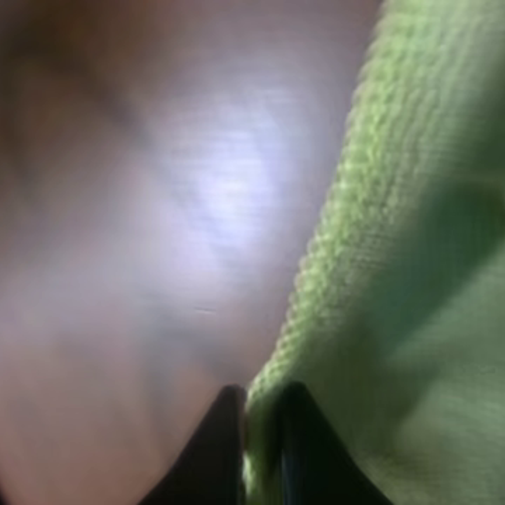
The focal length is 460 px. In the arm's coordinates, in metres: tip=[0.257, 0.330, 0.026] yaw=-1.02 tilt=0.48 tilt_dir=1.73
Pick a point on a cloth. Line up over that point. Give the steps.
Cloth: pixel (493, 344)
Where the gripper would land: (312, 349)
Gap right in the picture ≈ 0.044 m
Gap up in the picture ≈ 0.011 m
Picture right, in the arm's axes = (cos(yaw), sin(yaw)) = (cos(-1.02), sin(-1.02)) = (0.523, -0.852)
Picture up, in the arm's axes = (-sin(yaw), cos(yaw)) = (0.852, 0.523)
Move = gap right × picture right + gap up × picture up = 0.044 × (0.523, -0.852) + 0.011 × (0.852, 0.523) = (0.032, -0.032) m
New position = tip + move = (0.257, 0.330) + (0.032, -0.032) = (0.289, 0.298) m
Distance to move = √(0.032² + (-0.032)²) = 0.045 m
Lined up before moving (within 0.02 m)? 0.045 ≥ 0.02, so no
